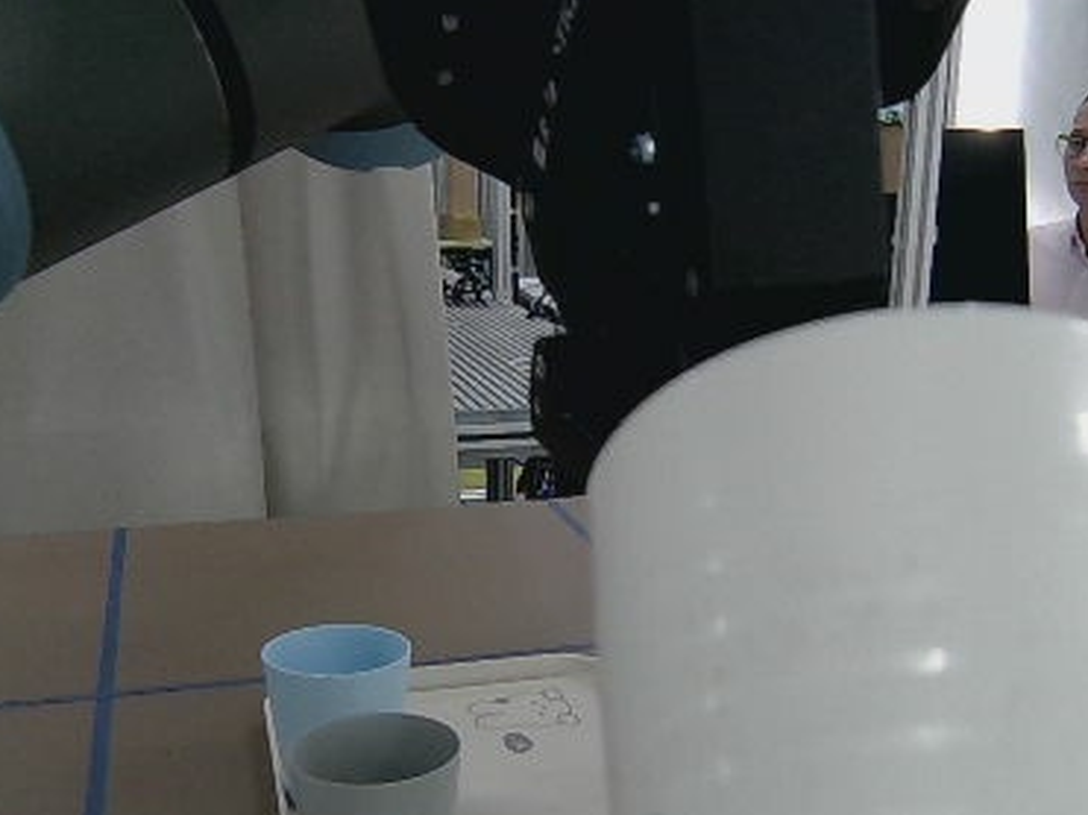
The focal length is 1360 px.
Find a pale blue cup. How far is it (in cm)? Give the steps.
Position in the image: (338, 669)
Opposite edges: (271, 699), (409, 670)
Apparent size = √((409 − 271)² + (699 − 670)²) = 141 px
Actual size ≈ 7.2 cm
Distance = focal length × actual size ÷ apparent size = 1360 × 7.2 ÷ 141 = 69.4 cm
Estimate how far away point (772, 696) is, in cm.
14.7
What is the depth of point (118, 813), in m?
0.72
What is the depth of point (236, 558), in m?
1.15
